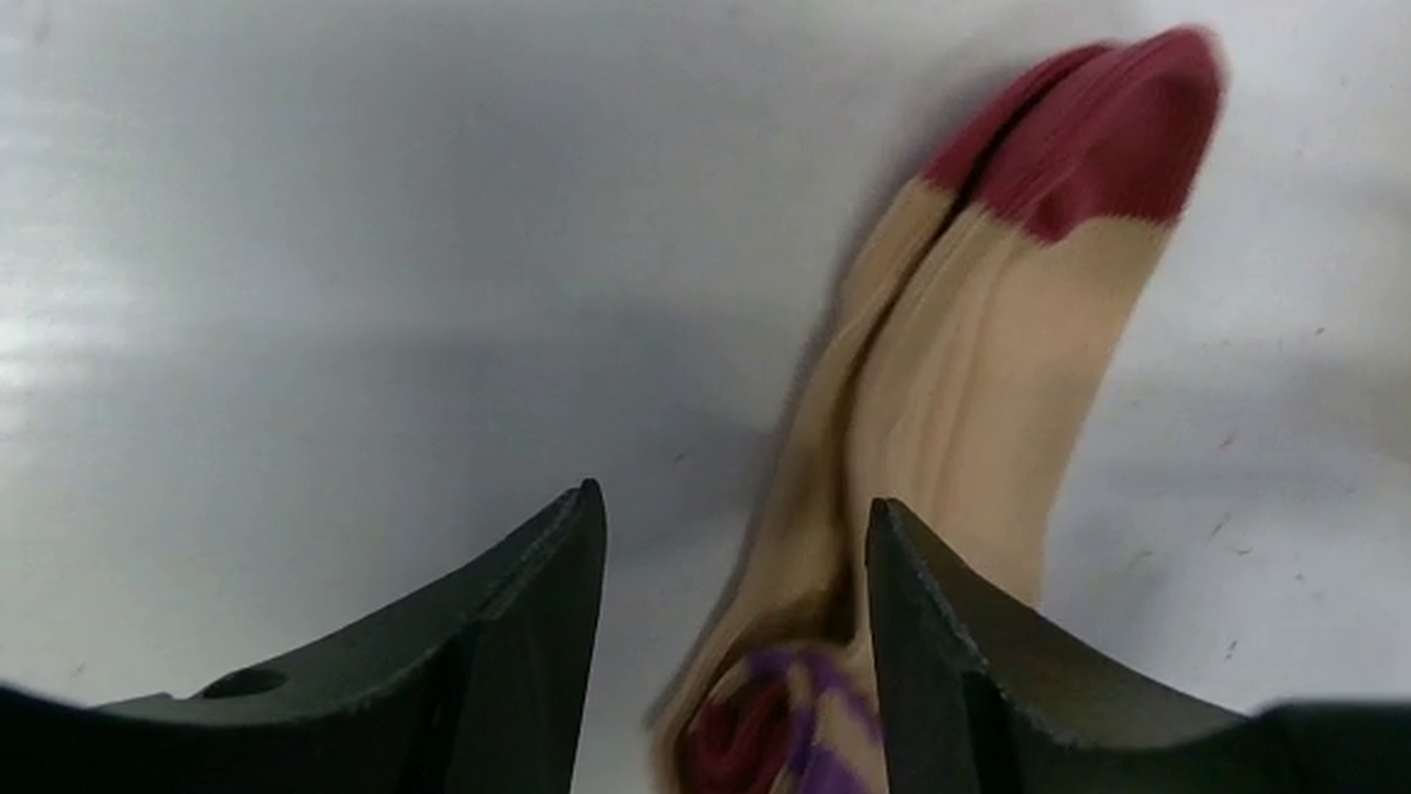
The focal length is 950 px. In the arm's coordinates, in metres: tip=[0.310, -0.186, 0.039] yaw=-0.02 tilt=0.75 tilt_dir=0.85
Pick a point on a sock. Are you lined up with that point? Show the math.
Sock: pixel (989, 292)
Going straight down, the gripper lands at: (658, 452)
Gap right in the picture ≈ 0.063 m
Gap up in the picture ≈ 0.026 m
Picture right, in the arm's axes = (cos(yaw), sin(yaw)) = (cos(-0.02), sin(-0.02)) = (1.000, -0.020)
Picture up, in the arm's axes = (-sin(yaw), cos(yaw)) = (0.020, 1.000)
Move = gap right · picture right + gap up · picture up = 0.063 · (1.000, -0.020) + 0.026 · (0.020, 1.000) = (0.064, 0.025) m
Goal = tip + move = (0.310, -0.186) + (0.064, 0.025) = (0.374, -0.161) m
Distance to move = √(0.064² + 0.025²) = 0.069 m
Lined up (within 0.02 m)? 0.069 ≥ 0.02, so no
